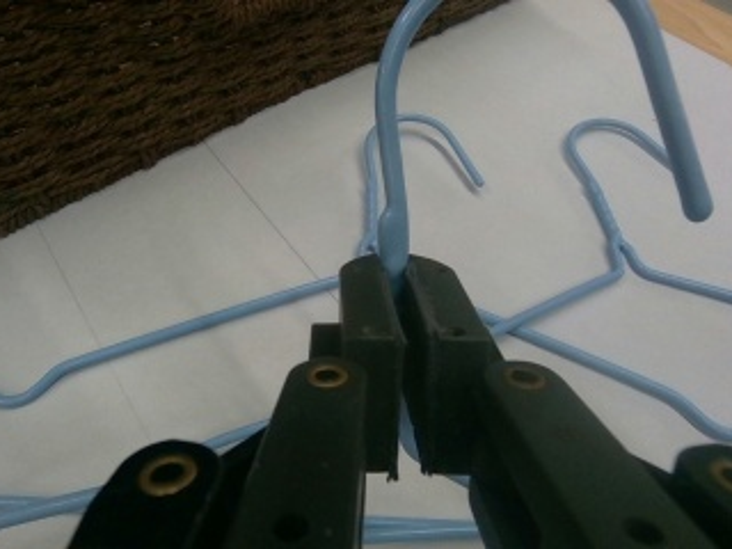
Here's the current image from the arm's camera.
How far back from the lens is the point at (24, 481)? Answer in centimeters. 17.3 centimeters.
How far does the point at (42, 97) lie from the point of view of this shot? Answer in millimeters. 198 millimeters.
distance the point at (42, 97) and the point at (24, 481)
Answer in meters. 0.150 meters.
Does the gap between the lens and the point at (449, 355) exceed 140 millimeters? No.
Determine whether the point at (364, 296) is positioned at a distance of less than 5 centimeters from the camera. No.
